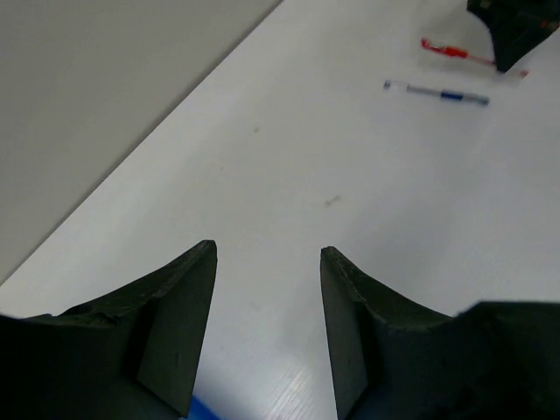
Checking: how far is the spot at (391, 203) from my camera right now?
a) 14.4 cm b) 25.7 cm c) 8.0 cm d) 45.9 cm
d)
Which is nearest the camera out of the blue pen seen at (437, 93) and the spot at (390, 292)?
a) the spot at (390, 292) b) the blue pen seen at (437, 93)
a)
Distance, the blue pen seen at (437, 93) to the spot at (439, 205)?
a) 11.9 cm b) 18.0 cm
b)
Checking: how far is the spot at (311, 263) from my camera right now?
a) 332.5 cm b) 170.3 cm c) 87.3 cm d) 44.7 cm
d)
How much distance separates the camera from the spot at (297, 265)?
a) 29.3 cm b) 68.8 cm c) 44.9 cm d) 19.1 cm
c)
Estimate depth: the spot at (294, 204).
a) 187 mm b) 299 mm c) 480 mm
c)
